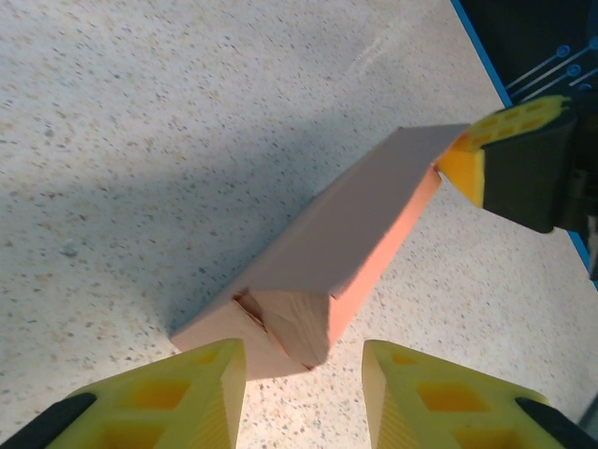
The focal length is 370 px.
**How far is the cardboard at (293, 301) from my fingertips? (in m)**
0.025

